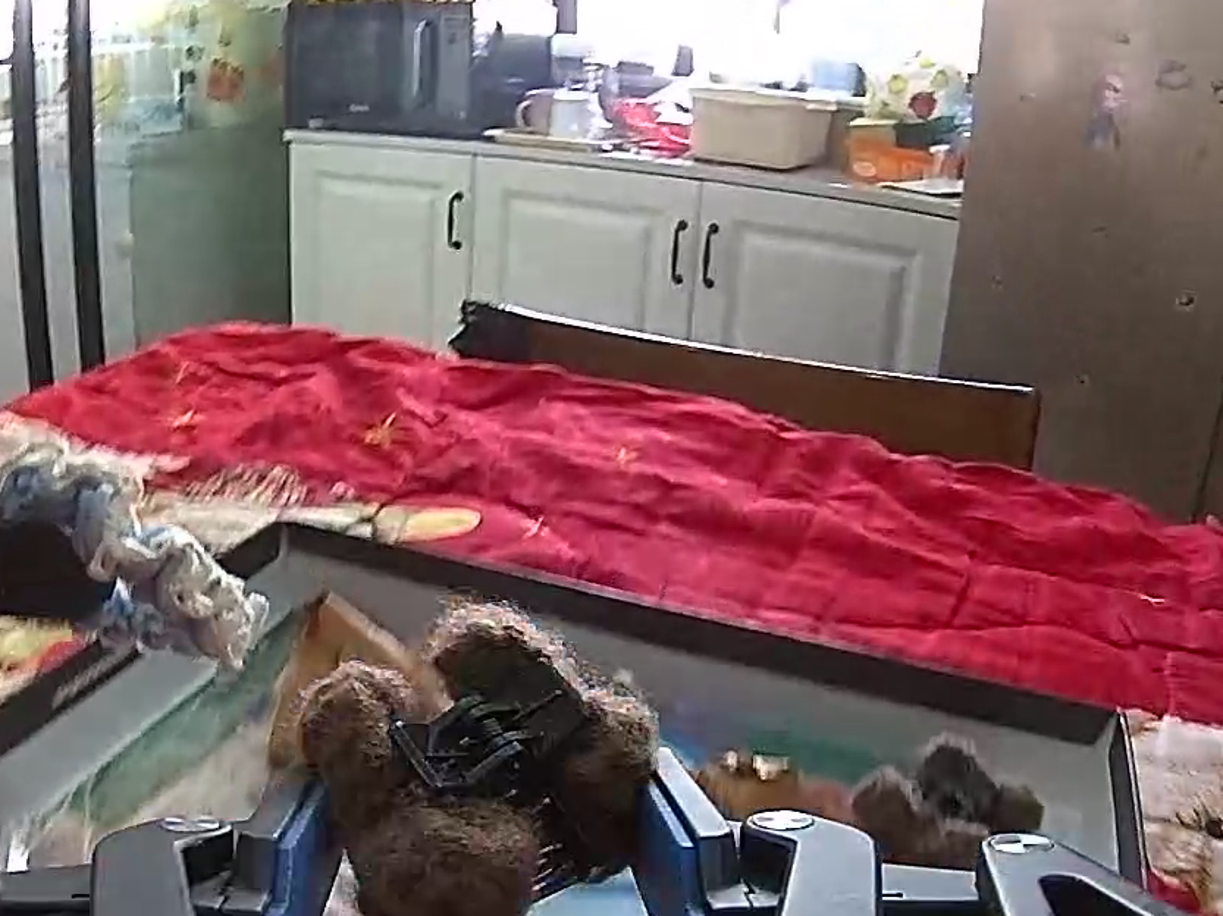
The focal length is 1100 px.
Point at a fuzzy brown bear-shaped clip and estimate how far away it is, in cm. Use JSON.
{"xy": [474, 806], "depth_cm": 12.7}
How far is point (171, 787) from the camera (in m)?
0.325
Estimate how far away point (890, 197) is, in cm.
165.1
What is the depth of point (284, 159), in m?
2.347
